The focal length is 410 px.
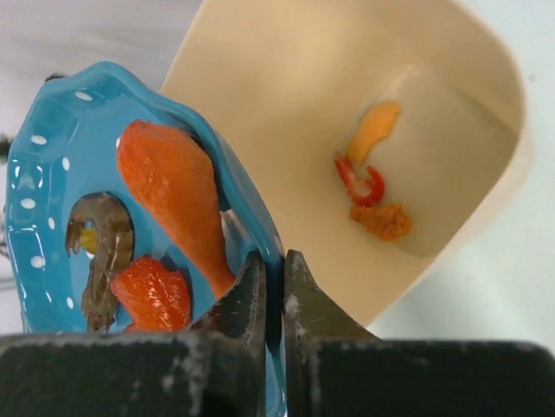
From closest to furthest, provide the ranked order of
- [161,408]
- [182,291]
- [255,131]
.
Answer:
[161,408] → [182,291] → [255,131]

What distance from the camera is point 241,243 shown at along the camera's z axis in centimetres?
14.1

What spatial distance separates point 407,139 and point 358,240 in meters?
0.121

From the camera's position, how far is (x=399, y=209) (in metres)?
0.430

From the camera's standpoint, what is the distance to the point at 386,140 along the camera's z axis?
454mm

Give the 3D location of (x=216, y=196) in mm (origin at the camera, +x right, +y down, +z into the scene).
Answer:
(-21, -4, 138)

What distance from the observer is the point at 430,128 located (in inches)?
16.78

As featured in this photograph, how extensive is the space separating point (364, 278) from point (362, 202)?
10.3cm

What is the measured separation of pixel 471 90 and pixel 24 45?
50.2 cm

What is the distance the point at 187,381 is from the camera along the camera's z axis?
32 mm

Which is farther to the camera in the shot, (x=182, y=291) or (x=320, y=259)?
(x=320, y=259)

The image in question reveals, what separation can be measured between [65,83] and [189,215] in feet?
0.326

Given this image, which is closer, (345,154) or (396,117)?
(396,117)

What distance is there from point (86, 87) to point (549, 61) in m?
0.395

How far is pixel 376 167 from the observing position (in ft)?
1.515

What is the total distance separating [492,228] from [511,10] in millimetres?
209

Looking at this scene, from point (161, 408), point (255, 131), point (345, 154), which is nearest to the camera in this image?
point (161, 408)

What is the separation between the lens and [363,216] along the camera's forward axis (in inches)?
17.80

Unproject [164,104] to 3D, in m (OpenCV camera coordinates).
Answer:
(-0.042, -0.038, 0.151)

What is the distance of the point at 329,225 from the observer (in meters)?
0.433

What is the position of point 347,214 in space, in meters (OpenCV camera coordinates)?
(0.079, 0.007, 0.464)

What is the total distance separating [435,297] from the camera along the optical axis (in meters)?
0.439

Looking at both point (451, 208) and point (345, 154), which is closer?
point (451, 208)
